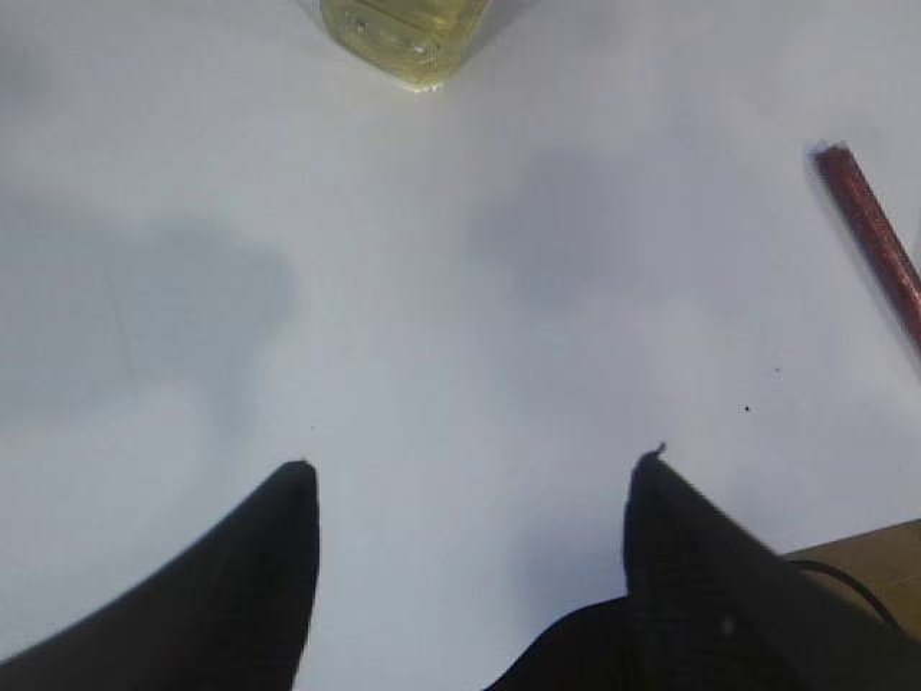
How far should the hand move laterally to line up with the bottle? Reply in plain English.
The sideways correction needed to align the end effector with the bottle is 0.019 m left.
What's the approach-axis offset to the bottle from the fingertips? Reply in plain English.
Only counting the approach direction, the bottle is forward of the fingertip plane by 0.184 m.
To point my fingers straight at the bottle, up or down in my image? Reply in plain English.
Per the wrist feed, pointing the jaws at the bottle needs a move up.
